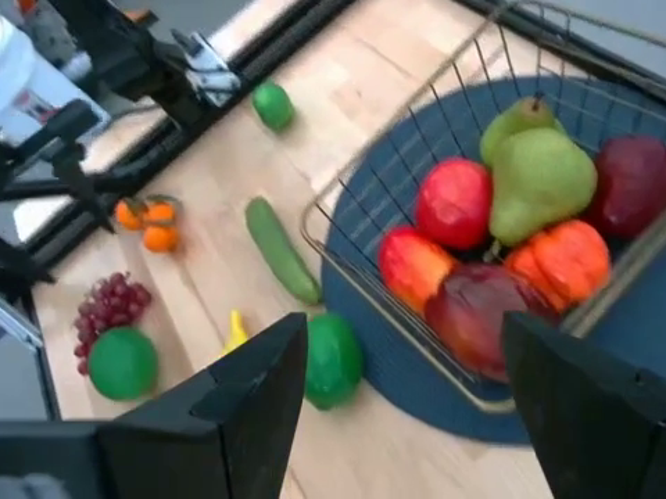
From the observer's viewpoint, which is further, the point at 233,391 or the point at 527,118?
the point at 527,118

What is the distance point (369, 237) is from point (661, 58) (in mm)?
337

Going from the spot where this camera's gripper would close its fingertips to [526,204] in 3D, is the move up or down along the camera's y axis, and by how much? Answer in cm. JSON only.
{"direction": "up", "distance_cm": 5.4}

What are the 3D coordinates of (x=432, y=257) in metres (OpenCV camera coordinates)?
(0.087, 0.007, 0.385)

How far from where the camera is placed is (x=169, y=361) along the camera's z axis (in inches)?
20.96

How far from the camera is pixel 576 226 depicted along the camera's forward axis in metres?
0.333

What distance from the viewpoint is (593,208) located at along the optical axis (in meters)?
0.348

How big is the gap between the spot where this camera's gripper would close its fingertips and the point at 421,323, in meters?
0.317

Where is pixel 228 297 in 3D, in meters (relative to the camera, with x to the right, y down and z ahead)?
(-0.122, 0.056, 0.534)

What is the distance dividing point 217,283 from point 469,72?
39.1 cm

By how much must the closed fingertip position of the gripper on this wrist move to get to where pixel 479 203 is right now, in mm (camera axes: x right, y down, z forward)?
(106, -58, 263)

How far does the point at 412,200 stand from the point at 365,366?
182 mm

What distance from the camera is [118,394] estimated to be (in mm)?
490

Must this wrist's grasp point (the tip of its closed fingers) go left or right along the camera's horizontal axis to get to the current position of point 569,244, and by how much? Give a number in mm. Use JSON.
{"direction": "right", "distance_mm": 159}

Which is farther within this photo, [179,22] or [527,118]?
[179,22]

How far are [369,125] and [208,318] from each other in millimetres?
301

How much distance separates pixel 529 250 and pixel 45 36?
265.7 centimetres

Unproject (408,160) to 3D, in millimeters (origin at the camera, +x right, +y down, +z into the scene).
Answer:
(86, -101, 503)

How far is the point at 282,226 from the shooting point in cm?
51.8

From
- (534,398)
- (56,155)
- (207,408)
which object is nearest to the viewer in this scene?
(207,408)

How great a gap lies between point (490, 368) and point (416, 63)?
0.409 metres

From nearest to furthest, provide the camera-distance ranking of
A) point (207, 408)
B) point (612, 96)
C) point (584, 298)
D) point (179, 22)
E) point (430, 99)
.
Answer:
point (207, 408), point (584, 298), point (612, 96), point (430, 99), point (179, 22)

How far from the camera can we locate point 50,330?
64.0 cm

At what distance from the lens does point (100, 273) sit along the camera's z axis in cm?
64.4

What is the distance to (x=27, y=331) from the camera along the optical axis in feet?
2.070

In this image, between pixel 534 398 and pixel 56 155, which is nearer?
pixel 534 398

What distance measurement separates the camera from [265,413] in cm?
7.5
